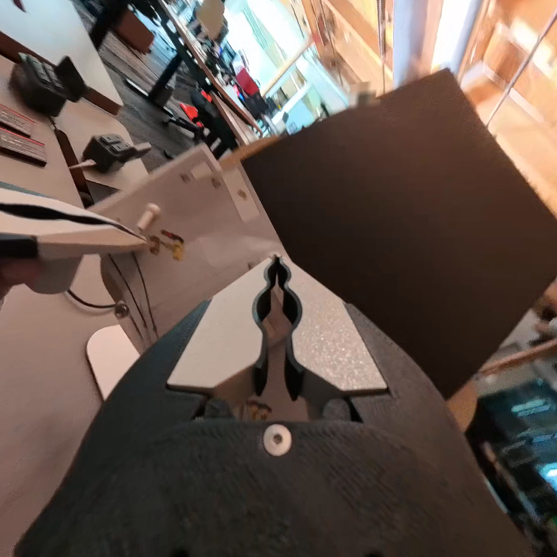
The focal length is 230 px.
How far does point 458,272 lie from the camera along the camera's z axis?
234 mm

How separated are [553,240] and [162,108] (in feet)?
12.20

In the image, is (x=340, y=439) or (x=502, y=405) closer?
(x=340, y=439)

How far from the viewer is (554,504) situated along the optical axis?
9.970ft

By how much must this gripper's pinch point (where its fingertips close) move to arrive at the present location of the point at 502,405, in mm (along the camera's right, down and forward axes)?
(4685, 2681, 4746)

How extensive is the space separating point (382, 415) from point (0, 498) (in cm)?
31.0

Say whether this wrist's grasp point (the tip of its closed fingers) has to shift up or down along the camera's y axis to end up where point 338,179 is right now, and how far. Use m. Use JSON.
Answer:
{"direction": "up", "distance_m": 0.083}

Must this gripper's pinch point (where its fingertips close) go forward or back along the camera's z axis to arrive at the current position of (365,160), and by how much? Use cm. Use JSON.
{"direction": "forward", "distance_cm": 8.6}

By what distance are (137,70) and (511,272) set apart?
4239 mm

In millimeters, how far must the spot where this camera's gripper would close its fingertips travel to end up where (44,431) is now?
282

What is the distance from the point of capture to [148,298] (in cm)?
19.5

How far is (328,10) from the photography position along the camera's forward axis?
4.95m

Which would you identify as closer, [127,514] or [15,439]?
[127,514]

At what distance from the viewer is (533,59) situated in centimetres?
223.1

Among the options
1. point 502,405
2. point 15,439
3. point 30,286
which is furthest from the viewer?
point 502,405

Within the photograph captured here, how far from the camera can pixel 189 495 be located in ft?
0.14

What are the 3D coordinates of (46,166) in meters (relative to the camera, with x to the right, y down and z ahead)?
(-0.373, -0.181, 0.376)

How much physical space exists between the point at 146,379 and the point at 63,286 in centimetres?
16.3

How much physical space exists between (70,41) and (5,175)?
1.780ft

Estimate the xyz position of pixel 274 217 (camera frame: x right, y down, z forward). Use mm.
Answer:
(-3, -56, 215)

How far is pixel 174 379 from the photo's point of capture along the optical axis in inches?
2.59

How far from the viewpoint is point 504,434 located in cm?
288.5

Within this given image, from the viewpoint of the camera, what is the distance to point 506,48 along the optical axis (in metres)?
2.74

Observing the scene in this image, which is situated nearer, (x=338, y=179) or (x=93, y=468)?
(x=93, y=468)

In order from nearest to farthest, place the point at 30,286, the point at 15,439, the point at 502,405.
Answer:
the point at 30,286
the point at 15,439
the point at 502,405

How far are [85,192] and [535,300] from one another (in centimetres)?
65.5

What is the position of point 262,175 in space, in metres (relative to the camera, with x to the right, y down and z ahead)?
(-0.015, -0.098, 0.221)
